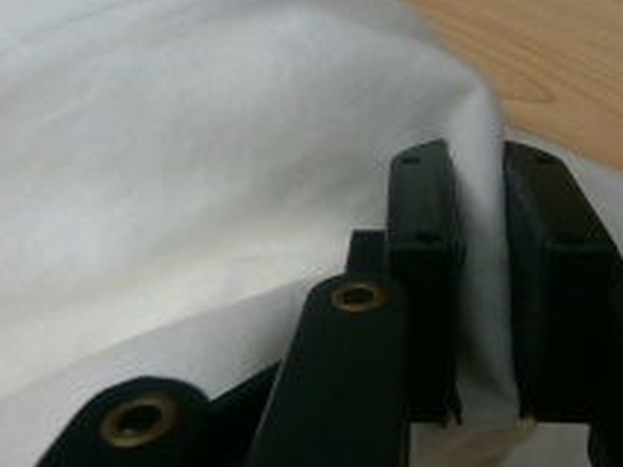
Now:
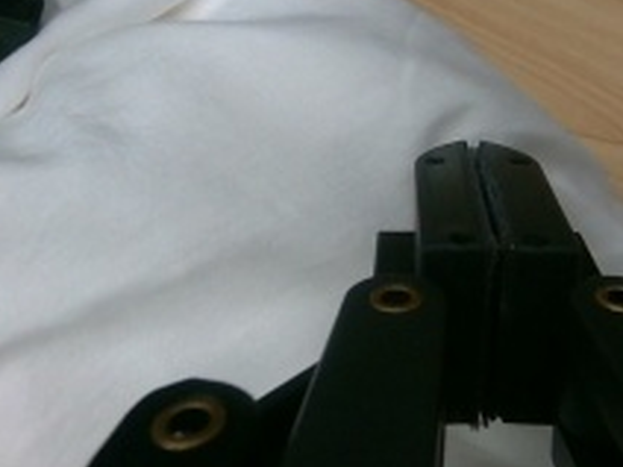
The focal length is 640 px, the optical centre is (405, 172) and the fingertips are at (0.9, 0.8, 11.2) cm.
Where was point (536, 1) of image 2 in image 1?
out of view
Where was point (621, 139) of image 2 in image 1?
[543, 97]
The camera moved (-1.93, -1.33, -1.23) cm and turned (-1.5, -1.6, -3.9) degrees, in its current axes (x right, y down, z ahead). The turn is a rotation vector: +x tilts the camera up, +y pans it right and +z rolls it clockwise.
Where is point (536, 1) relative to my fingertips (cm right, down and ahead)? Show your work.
In image 1: out of view, so can't triangulate
Depth by eye ≈ 22.5 cm
Right of the camera = (x − centre x) × depth ÷ focal length = (536 − 405) × 22.5 ÷ 640 = 4.6 cm
Down from the camera = (y − centre y) × depth ÷ focal length = (1 − 172) × 22.5 ÷ 640 = -6.0 cm
From the fingertips = (right, down, depth) − fingertips = (4.6, -6.0, 22.5) − (0.9, 0.8, 11.2) = (3.7, -6.8, 11.3) cm
Would the fingertips close on that exact spot? no
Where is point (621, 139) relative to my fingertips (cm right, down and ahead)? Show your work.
In image 1: (543, 97)
Lens distortion: small
Corrected for the turn = (543, 97) rotated by (1.5, 1.6, 3.9) degrees = (568, 90)
Shift in x = 568 − 621 = -53 px
Pixels from centre = 568 − 405 = 163 px
Depth = (focal length × move right − pixels from centre × move ahead) ÷ shift = (640 × (-1.93) − 163 × (-1.23)) ÷ (-53) = (-1235.2 − (-200.49)) ÷ (-53) = -1034.71 ÷ (-53) = 19.5 cm
Right of the camera = (x − centre x) × depth ÷ focal length = (621 − 405) × 19.5 ÷ 640 = 6.6 cm
Down from the camera = (y − centre y) × depth ÷ focal length = (139 − 172) × 19.5 ÷ 640 = -1.0 cm
From the fingertips = (right, down, depth) − fingertips = (6.6, -1.0, 19.5) − (0.9, 0.8, 11.2) = (5.7, -1.8, 8.3) cm
Would the fingertips close on that exact spot? no
